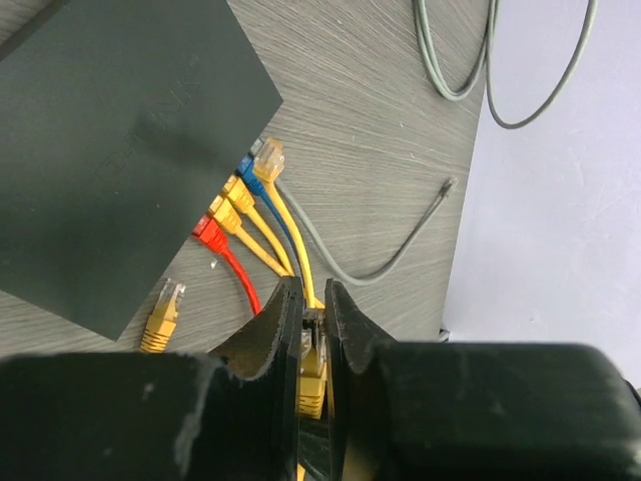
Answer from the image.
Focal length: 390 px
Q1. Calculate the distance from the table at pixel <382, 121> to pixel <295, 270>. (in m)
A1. 0.173

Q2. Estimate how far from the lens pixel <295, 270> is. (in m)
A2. 0.311

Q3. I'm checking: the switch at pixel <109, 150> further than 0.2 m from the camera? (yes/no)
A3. No

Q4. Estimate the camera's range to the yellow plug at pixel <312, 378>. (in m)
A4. 0.139

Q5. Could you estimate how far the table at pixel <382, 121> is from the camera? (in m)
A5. 0.380

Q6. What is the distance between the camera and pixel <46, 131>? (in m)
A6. 0.139

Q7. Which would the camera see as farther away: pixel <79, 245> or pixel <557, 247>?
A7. pixel <557, 247>

